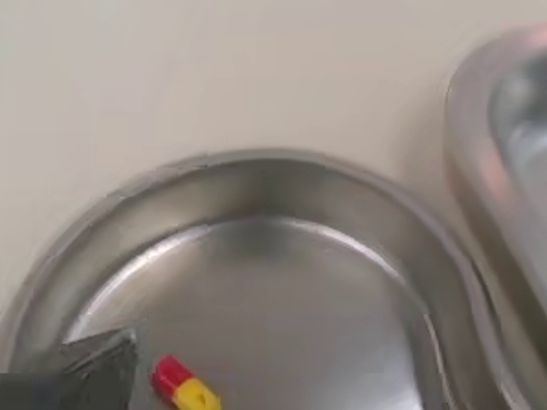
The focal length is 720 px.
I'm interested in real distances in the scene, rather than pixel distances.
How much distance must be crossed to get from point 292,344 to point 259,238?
0.031 meters

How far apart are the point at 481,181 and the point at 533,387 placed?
5.8 centimetres

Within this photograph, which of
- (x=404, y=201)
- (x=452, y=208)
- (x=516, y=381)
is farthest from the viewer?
(x=452, y=208)

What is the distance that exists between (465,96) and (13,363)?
146 millimetres

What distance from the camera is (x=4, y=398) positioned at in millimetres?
72

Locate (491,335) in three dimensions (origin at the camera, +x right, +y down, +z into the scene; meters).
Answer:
(0.051, 0.031, 0.165)

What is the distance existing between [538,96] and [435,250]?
0.303 feet

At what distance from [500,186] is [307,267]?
58 mm

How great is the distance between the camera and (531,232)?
0.187 m

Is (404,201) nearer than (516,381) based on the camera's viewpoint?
No

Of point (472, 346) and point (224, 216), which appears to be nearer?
point (472, 346)

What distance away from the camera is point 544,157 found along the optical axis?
24.5 centimetres

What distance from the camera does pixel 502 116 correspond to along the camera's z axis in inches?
9.22

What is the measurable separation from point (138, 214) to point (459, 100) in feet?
0.329

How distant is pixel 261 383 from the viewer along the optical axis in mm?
176

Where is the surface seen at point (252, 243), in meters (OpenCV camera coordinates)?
(-0.005, 0.011, 0.196)

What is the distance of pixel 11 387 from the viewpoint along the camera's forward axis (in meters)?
0.074

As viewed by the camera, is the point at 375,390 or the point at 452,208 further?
the point at 452,208

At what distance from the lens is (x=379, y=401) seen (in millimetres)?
172

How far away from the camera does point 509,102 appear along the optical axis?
23.6 cm

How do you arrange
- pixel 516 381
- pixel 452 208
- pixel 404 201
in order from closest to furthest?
pixel 516 381 < pixel 404 201 < pixel 452 208

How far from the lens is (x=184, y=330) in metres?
0.183

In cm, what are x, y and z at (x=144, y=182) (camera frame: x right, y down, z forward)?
(-3.3, -0.5, 19.0)
